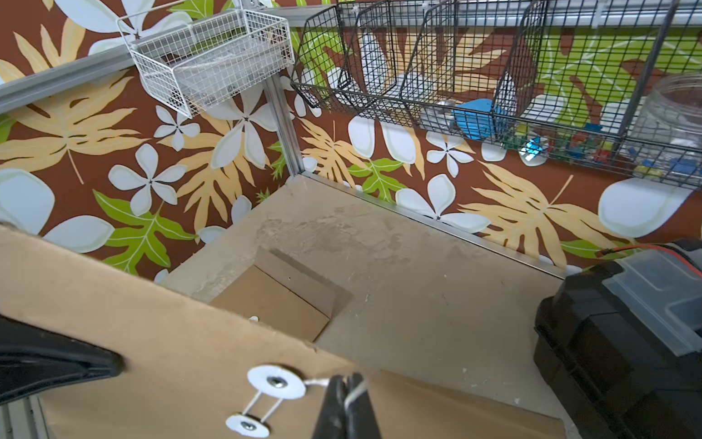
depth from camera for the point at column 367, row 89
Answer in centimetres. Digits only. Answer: 63.3
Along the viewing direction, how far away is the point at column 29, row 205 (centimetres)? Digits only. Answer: 51.8
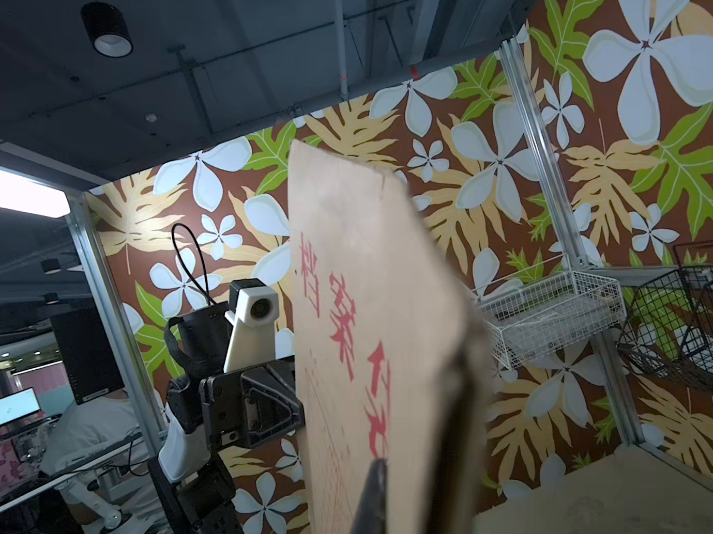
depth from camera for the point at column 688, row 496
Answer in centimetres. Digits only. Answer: 57.2
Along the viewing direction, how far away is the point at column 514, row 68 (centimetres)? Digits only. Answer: 79.7
